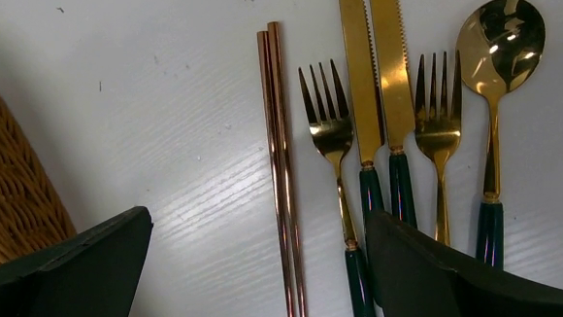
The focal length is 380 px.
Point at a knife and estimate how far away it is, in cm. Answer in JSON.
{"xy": [391, 52], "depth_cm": 20.9}
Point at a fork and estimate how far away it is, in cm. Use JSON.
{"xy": [331, 131], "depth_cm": 22.3}
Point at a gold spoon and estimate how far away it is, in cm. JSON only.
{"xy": [501, 39], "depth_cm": 18.9}
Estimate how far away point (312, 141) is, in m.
0.23
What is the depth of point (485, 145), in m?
0.20
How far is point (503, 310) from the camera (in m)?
0.06
